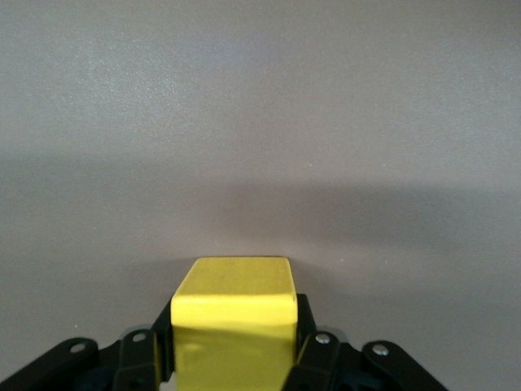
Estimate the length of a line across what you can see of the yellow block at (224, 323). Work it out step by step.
Actual size ≈ 4.9 cm
Edges: (171, 323), (297, 323)
Apparent size = 297 - 171 = 126 px
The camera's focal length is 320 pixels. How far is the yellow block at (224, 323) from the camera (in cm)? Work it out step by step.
Depth = focal length * actual size / apparent size = 320 * 4.9 / 126 = 12.4 cm
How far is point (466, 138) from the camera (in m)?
0.157
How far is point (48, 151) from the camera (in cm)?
16.1
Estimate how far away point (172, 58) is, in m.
0.153
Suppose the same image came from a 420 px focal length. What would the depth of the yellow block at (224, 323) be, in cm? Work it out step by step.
Depth = focal length * actual size / apparent size = 420 * 4.9 / 126 = 16.3 cm
